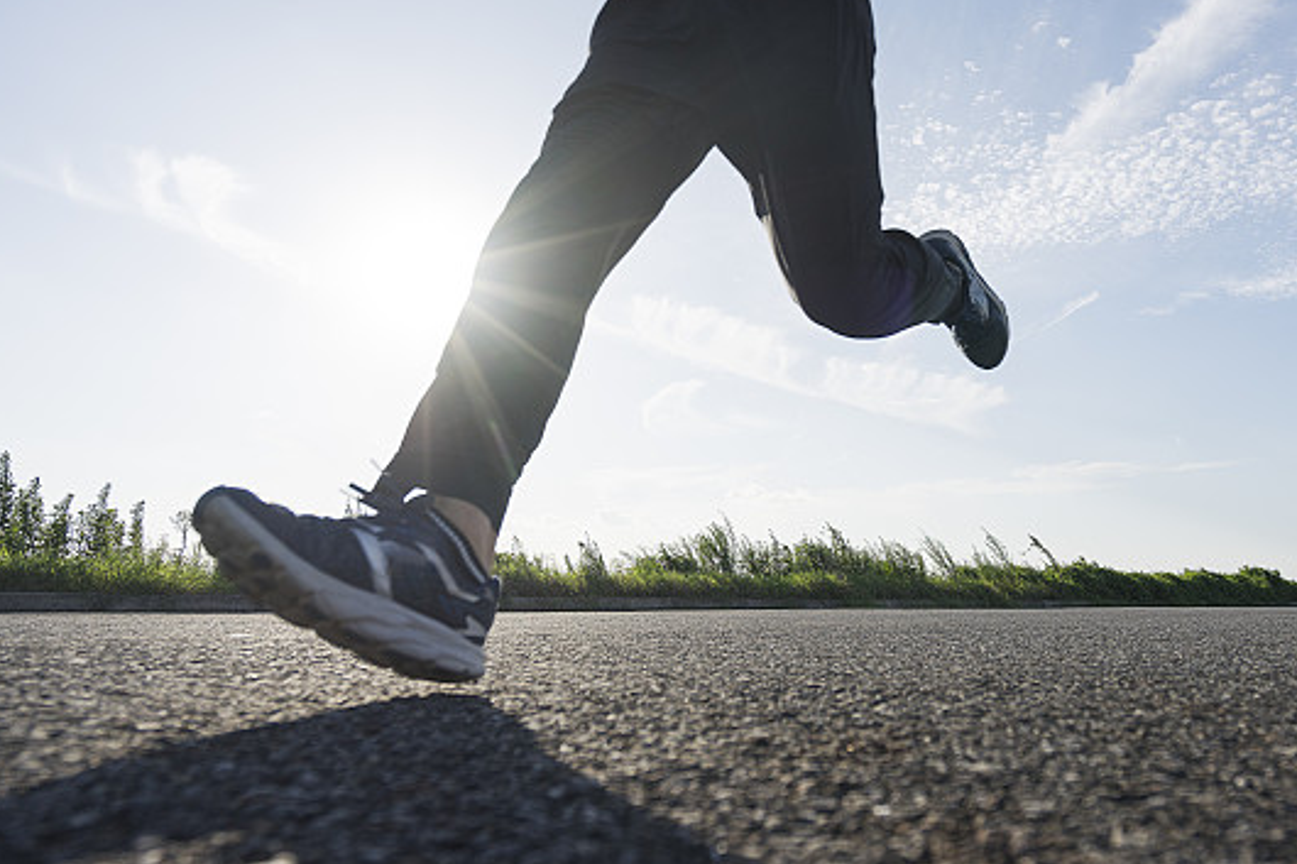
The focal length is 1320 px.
Prompt: Compute the norm of the vector from the running shoe at (360, 578) to the black jogging pants at (639, 140).
Options: 1.9 ft | 4.1 ft | 0.4 ft | 0.9 ft
Response: 1.9 ft

Prompt: What would a ruler say the running shoe at (360, 578) is, lengthwise?
Options: 1.9 ft | 0.9 ft
Response: 0.9 ft

